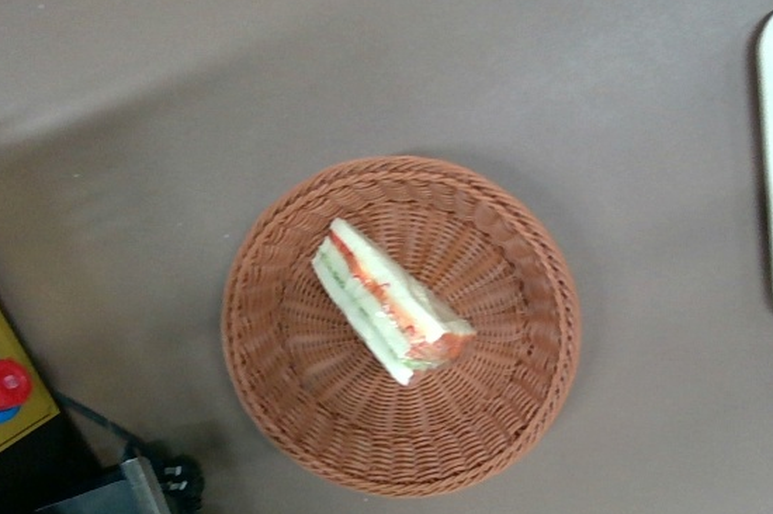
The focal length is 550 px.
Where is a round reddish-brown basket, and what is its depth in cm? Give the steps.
Position in the image: (278, 393)
Edge pixels: (222, 326), (579, 326)
Apparent size = 579 − 222 = 357 px
Actual size ≈ 29.0 cm
Distance from the camera = focal length × actual size ÷ apparent size = 550 × 29.0 ÷ 357 = 44.7 cm
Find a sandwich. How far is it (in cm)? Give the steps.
Position in the image: (391, 309)
Edge pixels: (357, 333), (408, 273)
Apparent size = √((408 − 357)² + (333 − 273)²) = 79 px
Actual size ≈ 5.7 cm
Distance from the camera = focal length × actual size ÷ apparent size = 550 × 5.7 ÷ 79 = 39.7 cm
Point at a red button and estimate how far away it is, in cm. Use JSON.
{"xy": [3, 386], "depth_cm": 44.6}
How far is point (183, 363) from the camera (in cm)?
51.1
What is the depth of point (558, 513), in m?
0.550
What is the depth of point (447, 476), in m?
0.484
